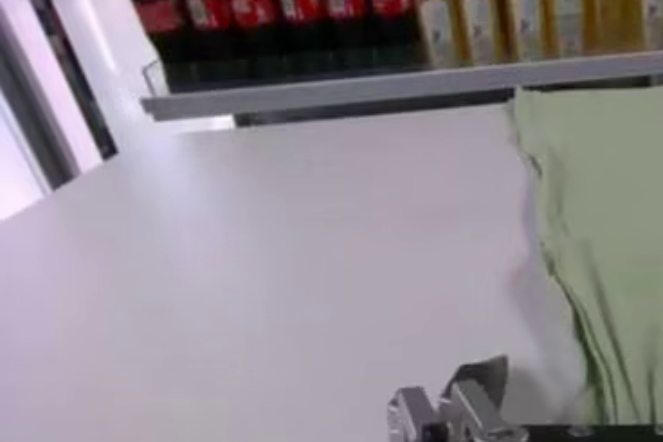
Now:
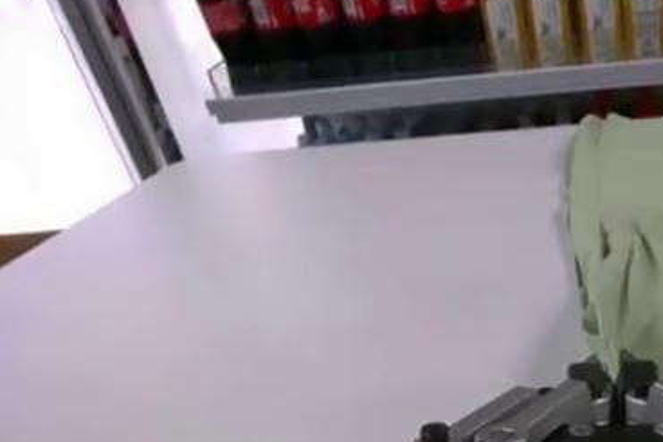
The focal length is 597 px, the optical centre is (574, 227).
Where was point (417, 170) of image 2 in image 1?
[376, 135]
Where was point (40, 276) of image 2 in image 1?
[43, 222]
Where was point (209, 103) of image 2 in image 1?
[144, 102]
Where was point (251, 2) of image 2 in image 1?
[189, 3]
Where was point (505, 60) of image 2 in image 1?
[440, 59]
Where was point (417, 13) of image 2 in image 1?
[354, 15]
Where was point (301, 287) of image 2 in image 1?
[291, 217]
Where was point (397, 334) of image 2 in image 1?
[379, 240]
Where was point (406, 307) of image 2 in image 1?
[383, 224]
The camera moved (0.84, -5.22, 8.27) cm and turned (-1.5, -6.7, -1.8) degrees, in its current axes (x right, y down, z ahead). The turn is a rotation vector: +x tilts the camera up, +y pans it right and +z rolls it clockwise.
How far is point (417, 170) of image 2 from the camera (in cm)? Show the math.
Match in image 1: (376, 135)
Lens distortion: small
Corrected for the turn = (376, 135) rotated by (1.5, 6.7, 1.8) degrees = (453, 117)
Shift in y = 117 - 170 = -53 px
Pixels from centre = 117 - 227 = -110 px
Depth = (focal length * move down - pixels from centre * move ahead) / shift = (597 * (-5.22) - (-110) * 8.27) / (-53) = (-3116.34 - (-909.7)) / (-53) = -2206.64 / (-53) = 41.6 cm
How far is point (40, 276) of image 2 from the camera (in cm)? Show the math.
Match in image 1: (43, 222)
Lens distortion: too large to triangulate
Depth by eye: about 34.0 cm
